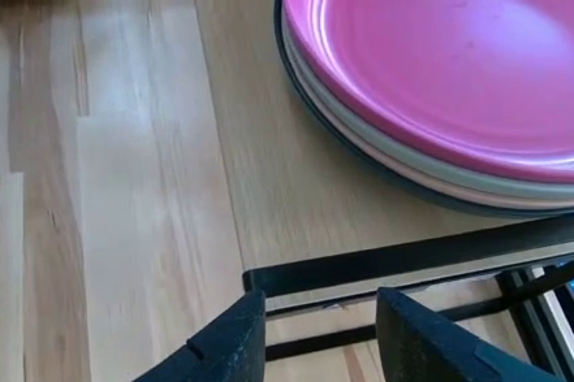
Operator: How far ahead, along the approach direction, is the magenta plate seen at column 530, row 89 from the gripper fingers?
Robot: Roughly 94 millimeters
Operator: how much left or right till im lined up with the magenta plate
Robot: Right: 95 millimeters
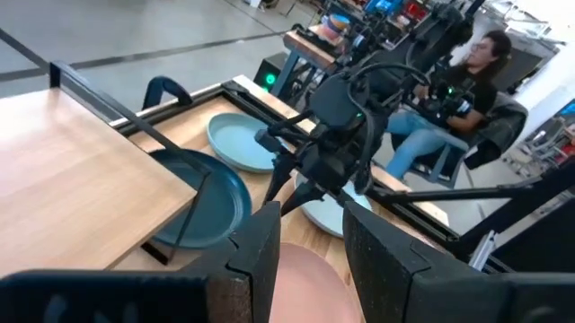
Operator: How far ahead, along the approach direction, is the tan plate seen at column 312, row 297 from the gripper fingers?
Robot: Roughly 255 millimeters
